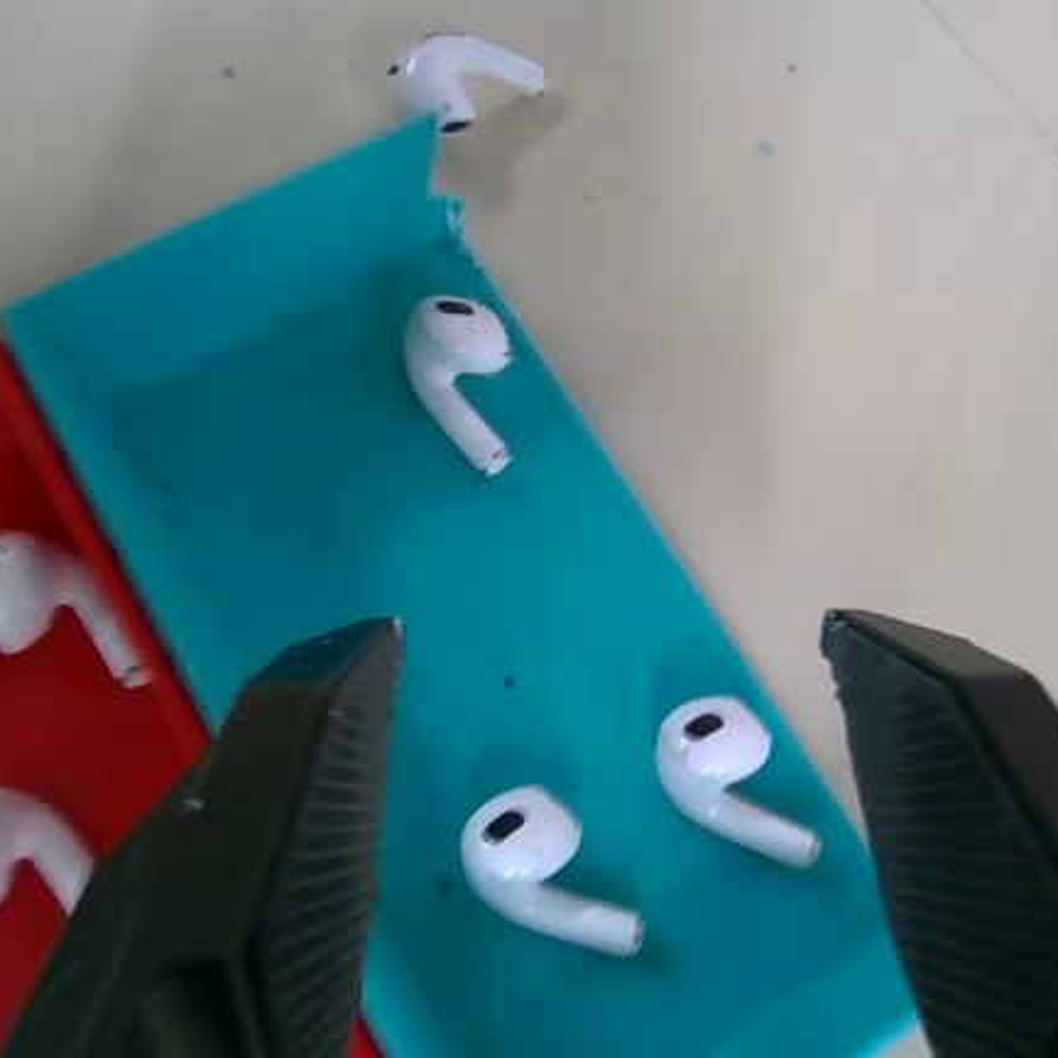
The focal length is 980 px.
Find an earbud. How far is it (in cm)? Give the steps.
Location: (520, 836)
Edges: (491, 802), (583, 943)
Apparent span = √((583 - 491)² + (943 - 802)²) = 168 px
Actual span ≈ 2.5 cm
Depth = focal length · actual span / apparent span = 980 · 2.5 / 168 = 14.6 cm
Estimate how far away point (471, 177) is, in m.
0.202
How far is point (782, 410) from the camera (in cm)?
19.2
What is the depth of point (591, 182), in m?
0.204
